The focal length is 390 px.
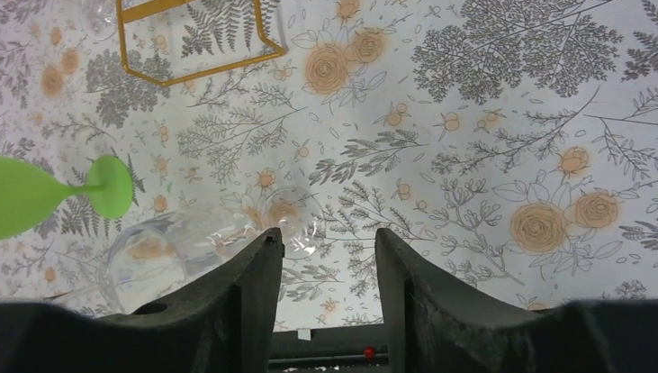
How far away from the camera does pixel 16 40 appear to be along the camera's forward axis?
49.9 cm

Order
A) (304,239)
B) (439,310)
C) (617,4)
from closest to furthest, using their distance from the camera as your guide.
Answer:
(439,310)
(617,4)
(304,239)

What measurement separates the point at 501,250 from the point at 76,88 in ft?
1.64

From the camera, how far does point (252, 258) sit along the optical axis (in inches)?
4.27

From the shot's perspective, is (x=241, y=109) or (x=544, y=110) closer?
(x=544, y=110)

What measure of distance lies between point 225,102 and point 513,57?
26.4 cm

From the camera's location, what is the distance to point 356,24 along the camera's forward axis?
0.34m

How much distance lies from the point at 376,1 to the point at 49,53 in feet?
1.36

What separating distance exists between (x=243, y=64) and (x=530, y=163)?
0.27 m

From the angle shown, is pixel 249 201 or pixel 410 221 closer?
pixel 410 221

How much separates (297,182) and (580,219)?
0.770ft

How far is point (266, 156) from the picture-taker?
14.96 inches

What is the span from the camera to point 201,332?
60mm

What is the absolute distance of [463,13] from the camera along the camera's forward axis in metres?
0.31

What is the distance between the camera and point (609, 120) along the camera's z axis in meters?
0.28

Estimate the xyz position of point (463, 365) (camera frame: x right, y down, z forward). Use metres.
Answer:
(0.019, 0.025, 0.054)

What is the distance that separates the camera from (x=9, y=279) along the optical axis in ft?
1.78

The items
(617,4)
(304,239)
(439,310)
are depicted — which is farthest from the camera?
(304,239)

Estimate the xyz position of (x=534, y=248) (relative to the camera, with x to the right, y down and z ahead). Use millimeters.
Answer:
(160, 48, 301)

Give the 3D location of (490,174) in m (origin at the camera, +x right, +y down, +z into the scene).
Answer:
(0.128, -0.010, 0.308)

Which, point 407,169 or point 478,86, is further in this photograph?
point 407,169

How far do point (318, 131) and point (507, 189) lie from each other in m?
0.17

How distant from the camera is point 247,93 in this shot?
0.38 metres
